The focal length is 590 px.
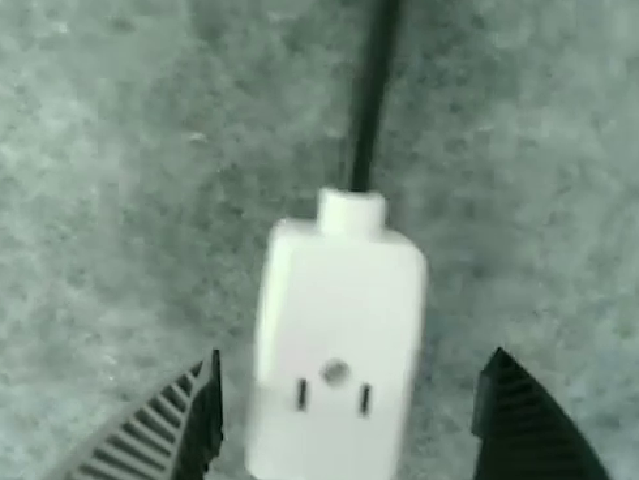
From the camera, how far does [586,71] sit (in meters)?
0.10

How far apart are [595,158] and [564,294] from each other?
2.7 cm

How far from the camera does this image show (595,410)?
0.426 ft

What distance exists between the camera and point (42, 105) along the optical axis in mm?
96

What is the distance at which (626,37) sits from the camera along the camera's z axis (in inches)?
3.78

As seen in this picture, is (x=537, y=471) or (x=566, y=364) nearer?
(x=537, y=471)

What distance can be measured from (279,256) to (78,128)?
0.04 metres

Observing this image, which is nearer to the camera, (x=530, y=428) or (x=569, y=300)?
(x=530, y=428)

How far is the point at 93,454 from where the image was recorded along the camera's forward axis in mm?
85

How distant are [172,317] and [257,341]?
0.68 inches

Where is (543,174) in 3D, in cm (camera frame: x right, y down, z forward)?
(3.8, -1.1, 10.5)

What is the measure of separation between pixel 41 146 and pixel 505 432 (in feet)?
0.29

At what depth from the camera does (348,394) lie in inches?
4.02

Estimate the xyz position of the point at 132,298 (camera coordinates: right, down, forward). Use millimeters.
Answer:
(-35, 11, 110)

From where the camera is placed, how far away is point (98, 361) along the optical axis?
114 mm

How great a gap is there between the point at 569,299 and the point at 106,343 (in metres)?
0.09

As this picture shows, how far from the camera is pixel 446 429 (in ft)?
0.42

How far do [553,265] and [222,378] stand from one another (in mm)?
67

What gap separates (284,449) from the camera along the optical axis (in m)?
0.10

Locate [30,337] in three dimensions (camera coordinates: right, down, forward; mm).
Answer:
(-56, 19, 111)
